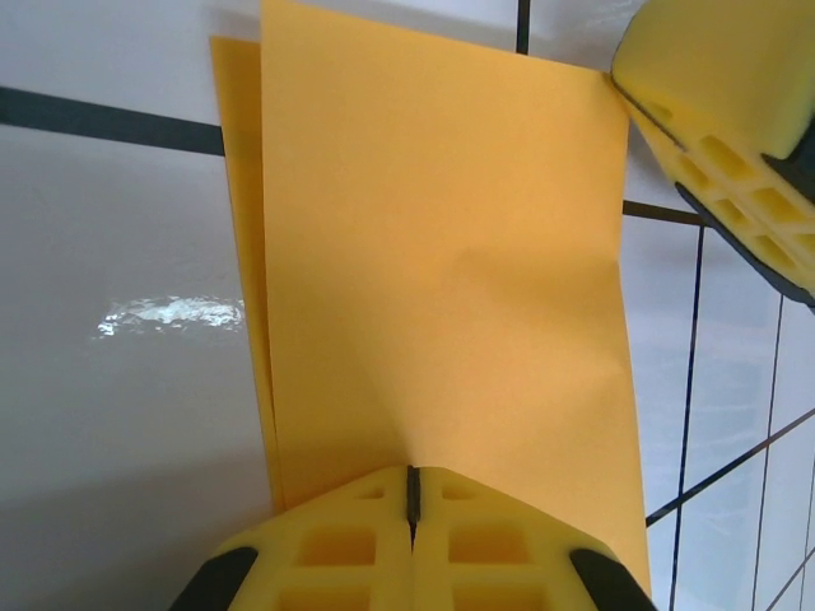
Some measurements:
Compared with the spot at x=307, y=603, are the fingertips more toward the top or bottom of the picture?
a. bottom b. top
b.
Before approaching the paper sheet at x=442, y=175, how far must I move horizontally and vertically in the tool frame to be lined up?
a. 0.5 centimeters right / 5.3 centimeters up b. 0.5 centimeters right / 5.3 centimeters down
a.
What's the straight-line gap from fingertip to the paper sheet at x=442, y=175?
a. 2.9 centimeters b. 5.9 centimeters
b.
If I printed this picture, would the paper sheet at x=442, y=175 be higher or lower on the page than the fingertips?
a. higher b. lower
a.
